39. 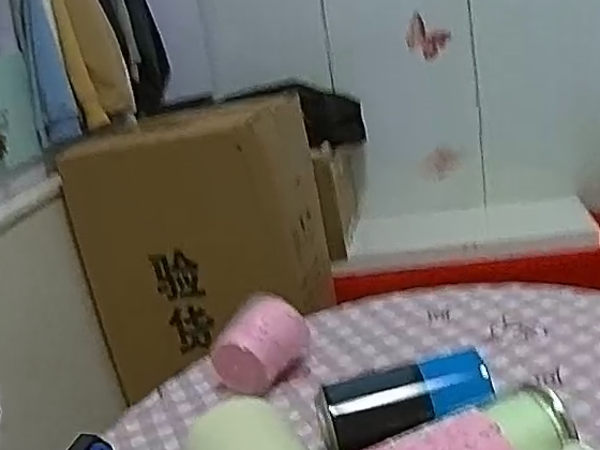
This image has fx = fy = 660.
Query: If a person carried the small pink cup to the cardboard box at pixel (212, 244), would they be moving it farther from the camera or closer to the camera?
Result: farther
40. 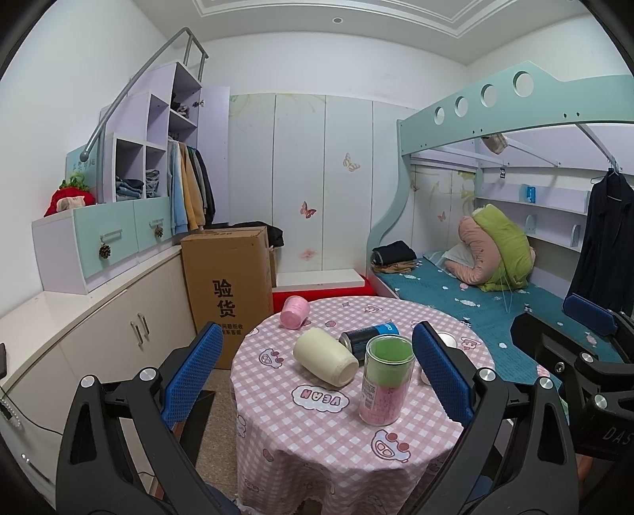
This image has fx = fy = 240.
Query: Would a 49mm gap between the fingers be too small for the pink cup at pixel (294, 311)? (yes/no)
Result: yes
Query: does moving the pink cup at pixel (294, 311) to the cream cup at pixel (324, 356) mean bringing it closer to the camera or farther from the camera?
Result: closer
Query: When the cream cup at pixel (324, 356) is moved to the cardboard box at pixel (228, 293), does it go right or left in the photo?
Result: left
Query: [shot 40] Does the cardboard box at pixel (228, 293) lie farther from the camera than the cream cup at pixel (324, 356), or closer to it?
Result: farther
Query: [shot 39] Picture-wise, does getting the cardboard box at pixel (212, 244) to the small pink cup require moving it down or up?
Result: down
